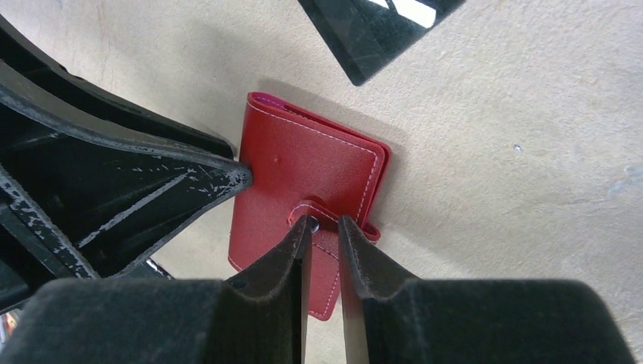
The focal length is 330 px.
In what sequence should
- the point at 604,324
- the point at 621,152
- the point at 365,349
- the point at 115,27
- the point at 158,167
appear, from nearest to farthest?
the point at 604,324, the point at 365,349, the point at 621,152, the point at 158,167, the point at 115,27

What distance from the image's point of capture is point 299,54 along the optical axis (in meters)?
0.151

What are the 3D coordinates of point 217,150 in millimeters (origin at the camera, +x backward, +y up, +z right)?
(-176, 20, -59)

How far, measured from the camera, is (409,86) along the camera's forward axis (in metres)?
0.132

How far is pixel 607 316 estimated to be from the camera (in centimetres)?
3.2

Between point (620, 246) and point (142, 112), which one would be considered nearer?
point (620, 246)

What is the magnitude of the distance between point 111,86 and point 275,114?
0.151m

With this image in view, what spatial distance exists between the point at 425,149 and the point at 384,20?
54mm

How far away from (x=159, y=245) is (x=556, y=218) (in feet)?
0.533

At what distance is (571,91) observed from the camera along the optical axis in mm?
108

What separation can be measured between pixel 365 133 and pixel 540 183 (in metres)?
0.072

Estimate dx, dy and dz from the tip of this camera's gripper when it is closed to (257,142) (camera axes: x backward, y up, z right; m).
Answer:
(-0.013, 0.038, -0.033)

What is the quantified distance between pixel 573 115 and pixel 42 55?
0.647 feet

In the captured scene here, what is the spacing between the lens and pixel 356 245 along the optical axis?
0.104 meters

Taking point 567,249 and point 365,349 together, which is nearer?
point 365,349

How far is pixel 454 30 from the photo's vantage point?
118 mm

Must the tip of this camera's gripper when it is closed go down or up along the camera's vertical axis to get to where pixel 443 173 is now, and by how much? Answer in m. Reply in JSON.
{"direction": "up", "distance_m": 0.021}

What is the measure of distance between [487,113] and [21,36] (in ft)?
0.587

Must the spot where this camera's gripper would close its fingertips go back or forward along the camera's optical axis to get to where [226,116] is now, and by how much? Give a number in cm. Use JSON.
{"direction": "forward", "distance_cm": 3.6}

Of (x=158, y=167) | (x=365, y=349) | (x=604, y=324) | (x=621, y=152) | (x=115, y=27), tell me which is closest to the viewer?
(x=604, y=324)

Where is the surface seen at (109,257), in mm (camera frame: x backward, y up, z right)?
(-135, -29, -90)

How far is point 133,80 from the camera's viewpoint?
0.213 m

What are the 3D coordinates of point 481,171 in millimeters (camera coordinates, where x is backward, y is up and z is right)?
(-130, 7, 61)

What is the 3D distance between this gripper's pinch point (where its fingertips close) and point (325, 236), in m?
0.012

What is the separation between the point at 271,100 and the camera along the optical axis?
6.46 inches

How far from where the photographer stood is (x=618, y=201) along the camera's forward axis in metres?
0.112

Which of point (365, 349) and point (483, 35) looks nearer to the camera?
point (365, 349)
